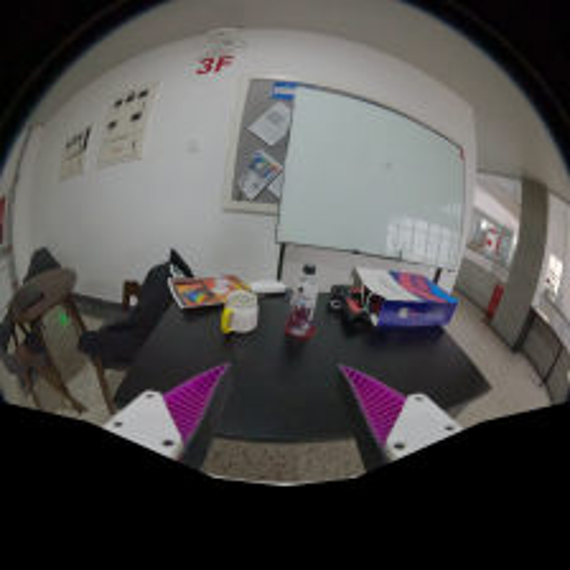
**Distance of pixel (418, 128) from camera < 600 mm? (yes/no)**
no

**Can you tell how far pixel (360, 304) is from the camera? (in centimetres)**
75.3 cm

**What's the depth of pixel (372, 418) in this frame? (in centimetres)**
8.8 cm

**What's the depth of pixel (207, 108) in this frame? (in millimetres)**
1087 mm

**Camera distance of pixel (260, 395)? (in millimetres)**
394 mm

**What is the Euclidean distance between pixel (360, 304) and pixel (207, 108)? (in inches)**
61.0 in

